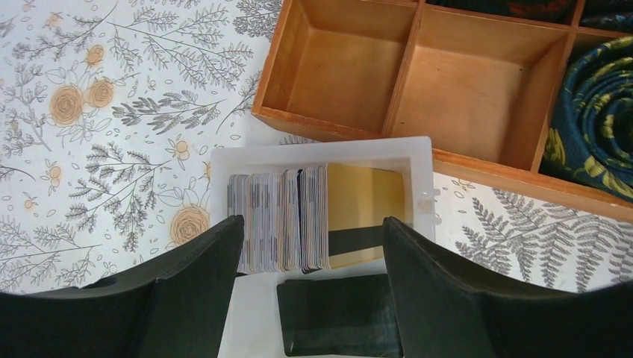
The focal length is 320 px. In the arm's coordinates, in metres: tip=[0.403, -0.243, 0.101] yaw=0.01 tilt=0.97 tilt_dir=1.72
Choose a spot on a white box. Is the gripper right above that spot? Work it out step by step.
White box: at (401, 154)
Spot straight below the gripper: (320, 221)
Gap right in the picture ≈ 0.040 m
Gap up in the picture ≈ 0.034 m
Picture right, in the arm's axes = (cos(yaw), sin(yaw)) = (cos(0.01), sin(0.01)) = (1.000, 0.010)
Picture up, in the arm's axes = (-sin(yaw), cos(yaw)) = (-0.010, 1.000)
Move = gap right × picture right + gap up × picture up = 0.040 × (1.000, 0.010) + 0.034 × (-0.010, 1.000) = (0.040, 0.034) m
Goal = tip + move = (0.403, -0.243) + (0.040, 0.034) = (0.443, -0.209) m
Length of the move = √(0.040² + 0.034²) = 0.052 m
Lined up (within 0.02 m)? 0.052 ≥ 0.02, so no
